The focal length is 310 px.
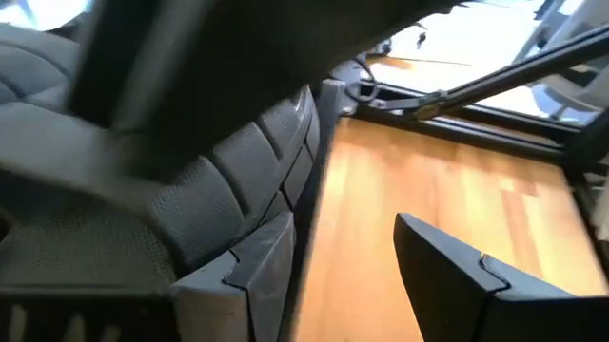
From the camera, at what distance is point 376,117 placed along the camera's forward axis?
41.1 centimetres

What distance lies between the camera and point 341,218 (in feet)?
1.063

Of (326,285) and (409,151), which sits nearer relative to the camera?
(326,285)

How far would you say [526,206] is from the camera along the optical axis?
360mm

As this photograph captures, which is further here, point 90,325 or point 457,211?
point 457,211

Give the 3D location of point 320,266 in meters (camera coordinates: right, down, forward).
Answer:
(0.012, 0.087, 0.291)

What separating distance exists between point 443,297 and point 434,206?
30.8cm

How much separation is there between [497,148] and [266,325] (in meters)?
0.432

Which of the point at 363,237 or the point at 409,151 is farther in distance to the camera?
the point at 409,151

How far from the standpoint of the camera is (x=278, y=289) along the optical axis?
0.253 ft

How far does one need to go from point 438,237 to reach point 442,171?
0.328 meters

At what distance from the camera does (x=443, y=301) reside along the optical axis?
6.1cm

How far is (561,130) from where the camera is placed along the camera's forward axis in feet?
1.318

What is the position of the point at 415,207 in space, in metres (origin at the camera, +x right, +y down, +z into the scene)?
(0.120, 0.037, 0.343)

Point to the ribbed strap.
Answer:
(238,180)

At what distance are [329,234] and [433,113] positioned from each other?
201 mm

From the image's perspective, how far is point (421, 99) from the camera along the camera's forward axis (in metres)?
0.385

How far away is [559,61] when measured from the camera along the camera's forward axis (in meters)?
0.295
